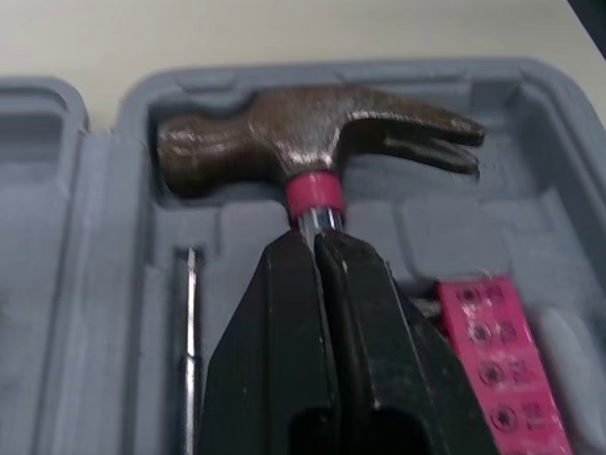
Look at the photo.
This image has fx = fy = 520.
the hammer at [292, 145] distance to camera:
12 centimeters
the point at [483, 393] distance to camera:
10 centimeters
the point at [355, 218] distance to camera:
12 centimeters
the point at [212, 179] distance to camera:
12 centimeters
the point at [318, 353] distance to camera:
6 centimeters
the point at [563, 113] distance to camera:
13 centimeters
